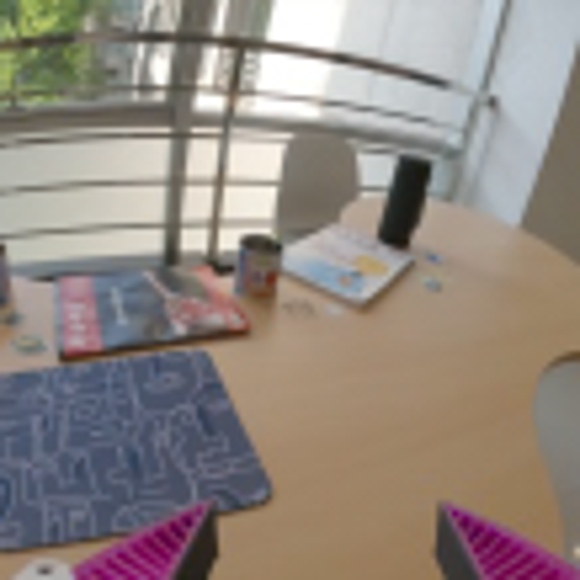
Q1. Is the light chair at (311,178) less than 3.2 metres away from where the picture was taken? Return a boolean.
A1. true

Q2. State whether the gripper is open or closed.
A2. open

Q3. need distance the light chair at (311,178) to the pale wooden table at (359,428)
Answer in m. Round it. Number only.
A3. 1.3

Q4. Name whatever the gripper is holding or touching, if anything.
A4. nothing

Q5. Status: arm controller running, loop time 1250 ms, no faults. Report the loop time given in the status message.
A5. 1250 ms

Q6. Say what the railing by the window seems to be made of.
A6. metal

